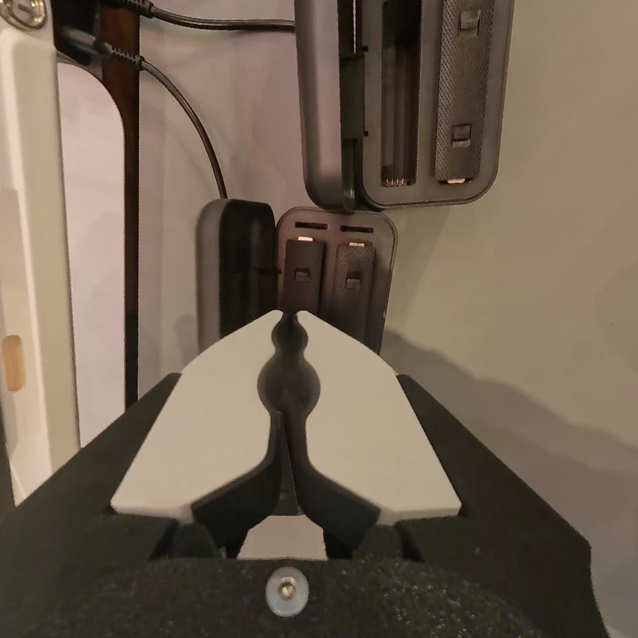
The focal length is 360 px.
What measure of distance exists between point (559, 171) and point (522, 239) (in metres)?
0.031

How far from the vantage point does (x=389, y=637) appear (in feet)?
0.141

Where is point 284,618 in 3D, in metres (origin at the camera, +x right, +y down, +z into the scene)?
(-0.005, 0.039, 0.044)

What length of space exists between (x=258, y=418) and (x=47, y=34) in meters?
0.103

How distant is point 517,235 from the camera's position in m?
0.185

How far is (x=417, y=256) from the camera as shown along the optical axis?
0.629 feet

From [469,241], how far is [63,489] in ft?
0.615

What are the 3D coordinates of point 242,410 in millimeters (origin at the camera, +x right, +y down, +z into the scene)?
(-18, 21, 81)

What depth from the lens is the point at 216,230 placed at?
0.351 ft

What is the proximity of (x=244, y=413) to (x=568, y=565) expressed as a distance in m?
0.063

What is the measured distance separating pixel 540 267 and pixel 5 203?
21.2 centimetres

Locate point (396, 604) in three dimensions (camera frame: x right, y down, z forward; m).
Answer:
(0.010, 0.038, 0.046)

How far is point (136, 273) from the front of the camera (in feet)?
0.698

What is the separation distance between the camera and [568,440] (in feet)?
0.684

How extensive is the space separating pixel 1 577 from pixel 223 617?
35mm

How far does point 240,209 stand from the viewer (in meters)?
0.117

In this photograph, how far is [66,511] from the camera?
57 millimetres

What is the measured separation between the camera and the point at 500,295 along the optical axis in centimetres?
19.3
